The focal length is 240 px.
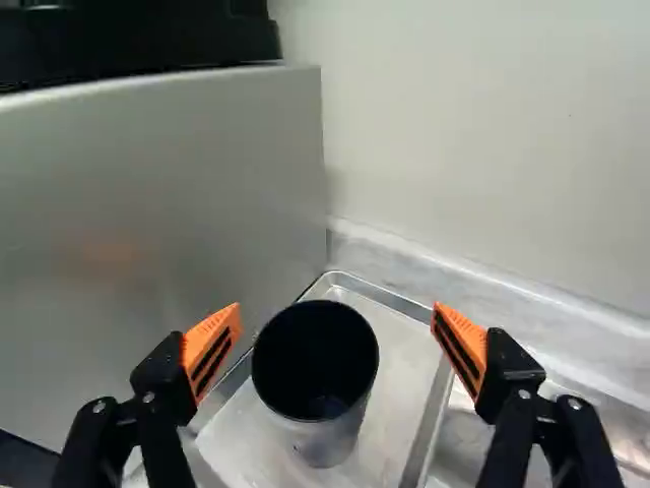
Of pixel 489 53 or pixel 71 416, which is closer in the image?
pixel 71 416

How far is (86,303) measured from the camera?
15.0 cm

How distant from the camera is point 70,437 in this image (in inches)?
3.45

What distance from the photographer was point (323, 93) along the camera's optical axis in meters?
0.339

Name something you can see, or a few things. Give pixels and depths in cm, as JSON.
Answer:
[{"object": "dark cup", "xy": [314, 366], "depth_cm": 24.1}, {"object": "metal tray", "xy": [394, 370], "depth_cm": 32.4}]

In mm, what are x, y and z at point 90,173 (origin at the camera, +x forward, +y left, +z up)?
(132, 135, 45)

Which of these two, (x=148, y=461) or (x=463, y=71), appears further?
(x=463, y=71)

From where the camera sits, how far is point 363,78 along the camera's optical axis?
304mm

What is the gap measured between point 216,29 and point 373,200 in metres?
0.272

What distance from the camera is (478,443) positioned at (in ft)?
0.901

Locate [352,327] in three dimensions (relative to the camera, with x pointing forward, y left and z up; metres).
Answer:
(0.195, -0.015, -0.059)

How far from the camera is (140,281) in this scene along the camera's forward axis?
17.4 centimetres

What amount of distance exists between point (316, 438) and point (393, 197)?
1.026 ft

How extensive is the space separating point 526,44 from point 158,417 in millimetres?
377

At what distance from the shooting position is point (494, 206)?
0.994ft

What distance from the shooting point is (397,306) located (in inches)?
15.71

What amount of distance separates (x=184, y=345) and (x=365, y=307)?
0.318 m

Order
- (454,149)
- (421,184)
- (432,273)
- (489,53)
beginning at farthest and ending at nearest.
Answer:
(432,273), (421,184), (454,149), (489,53)
